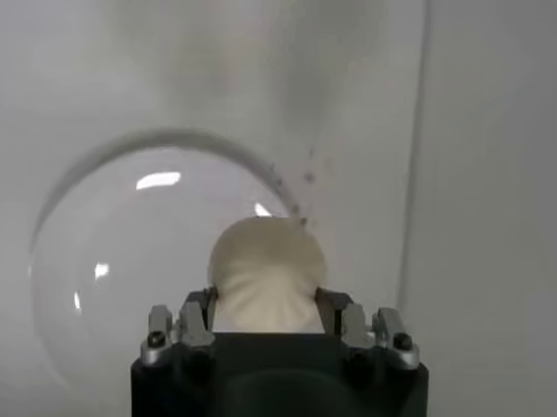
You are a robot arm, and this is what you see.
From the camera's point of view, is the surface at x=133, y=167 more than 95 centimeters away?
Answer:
No
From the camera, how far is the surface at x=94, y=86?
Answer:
37.7 centimeters
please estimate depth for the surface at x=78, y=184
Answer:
36.0 centimeters
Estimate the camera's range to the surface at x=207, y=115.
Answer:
41.4 centimeters
